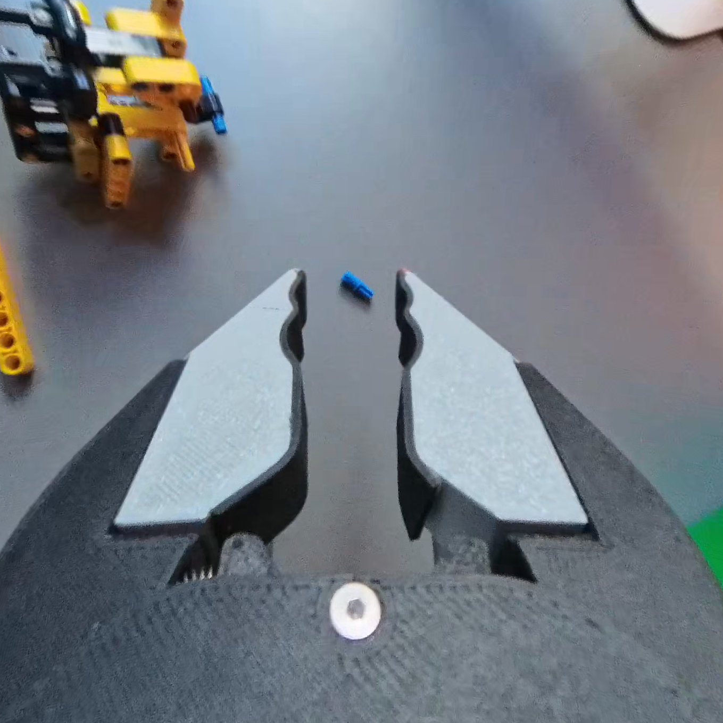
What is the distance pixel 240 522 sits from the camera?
0.223ft

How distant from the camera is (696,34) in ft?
0.808

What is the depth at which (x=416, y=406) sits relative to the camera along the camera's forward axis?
8.4 centimetres

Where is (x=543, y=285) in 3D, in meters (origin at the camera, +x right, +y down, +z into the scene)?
(0.091, -0.039, 0.214)

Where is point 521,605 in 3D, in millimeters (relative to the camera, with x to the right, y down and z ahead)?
(19, 28, 54)

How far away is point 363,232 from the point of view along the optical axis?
0.630ft

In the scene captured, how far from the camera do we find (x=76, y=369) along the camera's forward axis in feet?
0.527

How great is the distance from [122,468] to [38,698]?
0.102 feet

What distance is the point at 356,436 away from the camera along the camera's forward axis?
18.6 centimetres

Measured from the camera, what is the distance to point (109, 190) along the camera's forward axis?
0.151 metres

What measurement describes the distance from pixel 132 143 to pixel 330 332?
0.377 feet

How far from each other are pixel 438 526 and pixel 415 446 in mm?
13

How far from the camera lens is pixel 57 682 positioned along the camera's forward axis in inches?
1.86

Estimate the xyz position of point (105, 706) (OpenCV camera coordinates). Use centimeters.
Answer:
(-2.6, 3.4, 4.6)

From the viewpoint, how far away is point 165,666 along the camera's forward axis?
4.9 cm

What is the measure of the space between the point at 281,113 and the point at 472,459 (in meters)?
0.180
